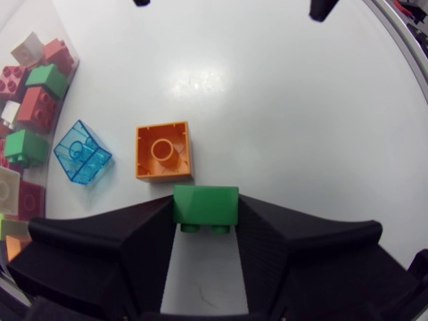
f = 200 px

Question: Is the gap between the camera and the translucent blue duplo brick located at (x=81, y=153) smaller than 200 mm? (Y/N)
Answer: Y

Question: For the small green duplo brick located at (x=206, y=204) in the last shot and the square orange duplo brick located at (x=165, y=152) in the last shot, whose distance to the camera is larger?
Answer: the square orange duplo brick

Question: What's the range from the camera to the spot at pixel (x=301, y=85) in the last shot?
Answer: 148 mm

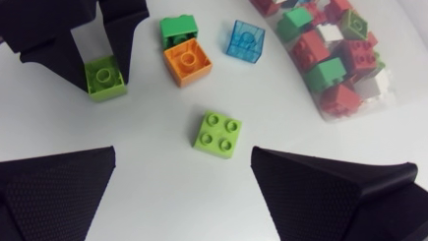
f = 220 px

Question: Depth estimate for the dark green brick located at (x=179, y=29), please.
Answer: 181 mm

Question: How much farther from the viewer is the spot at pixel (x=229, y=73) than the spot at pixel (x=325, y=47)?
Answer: 39 mm

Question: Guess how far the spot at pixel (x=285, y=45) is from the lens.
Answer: 230 mm

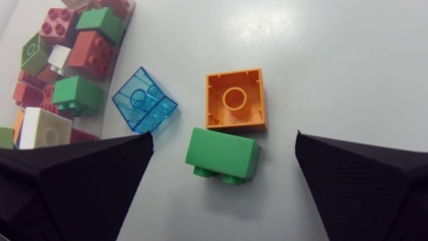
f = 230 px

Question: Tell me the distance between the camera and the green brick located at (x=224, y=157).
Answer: 109 mm

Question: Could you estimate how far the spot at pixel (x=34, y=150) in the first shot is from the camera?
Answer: 114 mm

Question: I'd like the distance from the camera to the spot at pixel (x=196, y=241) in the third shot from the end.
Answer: 120 mm

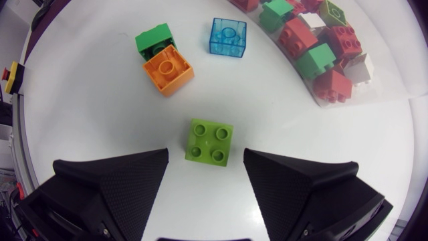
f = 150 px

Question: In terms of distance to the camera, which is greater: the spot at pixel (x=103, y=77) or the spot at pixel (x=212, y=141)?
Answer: the spot at pixel (x=103, y=77)

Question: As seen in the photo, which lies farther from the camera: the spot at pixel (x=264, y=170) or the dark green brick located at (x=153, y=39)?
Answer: the dark green brick located at (x=153, y=39)

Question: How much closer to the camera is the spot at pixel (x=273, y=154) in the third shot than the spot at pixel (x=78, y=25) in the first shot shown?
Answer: 46 mm

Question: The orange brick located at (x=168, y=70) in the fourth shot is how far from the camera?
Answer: 127 mm

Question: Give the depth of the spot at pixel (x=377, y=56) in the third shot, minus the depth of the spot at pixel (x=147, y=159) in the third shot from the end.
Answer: -61 mm

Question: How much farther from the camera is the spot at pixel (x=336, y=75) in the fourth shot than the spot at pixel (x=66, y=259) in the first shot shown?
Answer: 52 mm

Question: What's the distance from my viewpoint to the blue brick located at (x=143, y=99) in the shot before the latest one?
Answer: 142 mm

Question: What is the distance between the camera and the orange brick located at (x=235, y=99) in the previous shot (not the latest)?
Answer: 130 mm

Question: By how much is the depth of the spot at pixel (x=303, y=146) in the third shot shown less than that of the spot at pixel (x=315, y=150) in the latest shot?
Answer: 21 mm

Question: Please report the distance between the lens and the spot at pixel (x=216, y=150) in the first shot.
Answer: 135 mm

